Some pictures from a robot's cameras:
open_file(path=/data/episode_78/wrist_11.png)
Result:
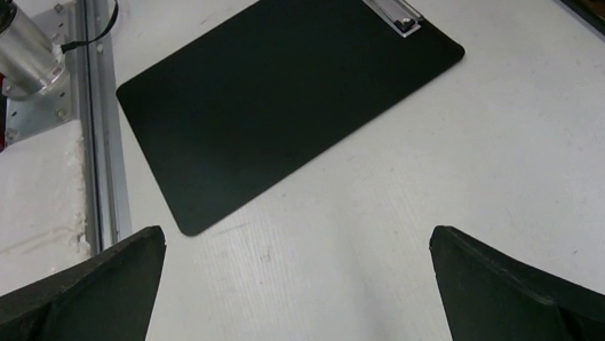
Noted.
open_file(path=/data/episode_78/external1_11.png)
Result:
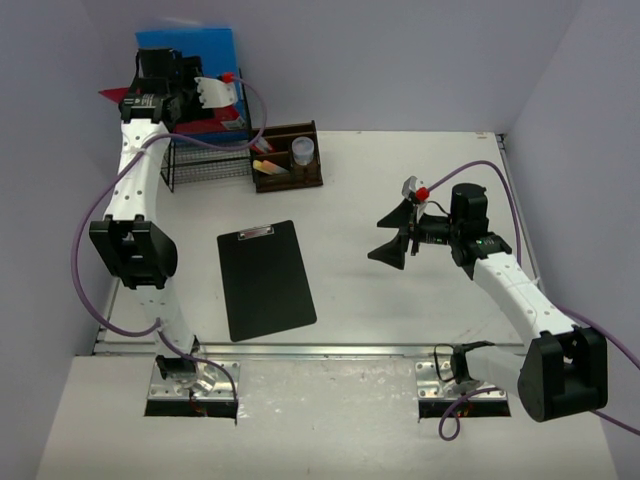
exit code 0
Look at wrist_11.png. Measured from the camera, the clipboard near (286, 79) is 0.450 meters away.
